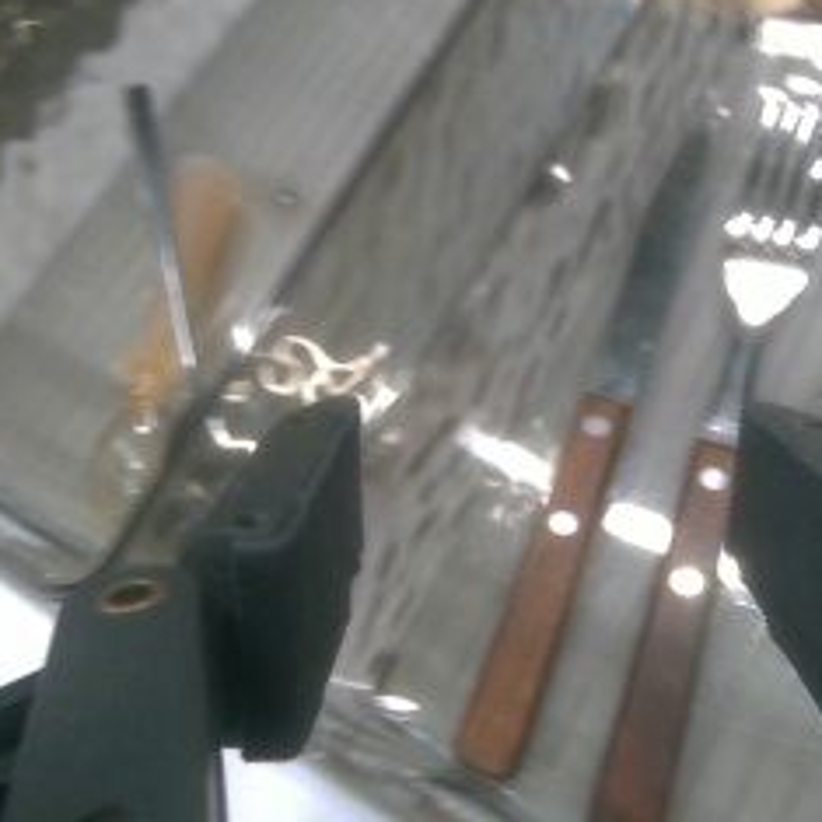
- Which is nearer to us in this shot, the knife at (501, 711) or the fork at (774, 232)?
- the knife
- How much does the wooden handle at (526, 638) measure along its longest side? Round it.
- 10 centimeters
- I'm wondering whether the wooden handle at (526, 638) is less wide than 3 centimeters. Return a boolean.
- true
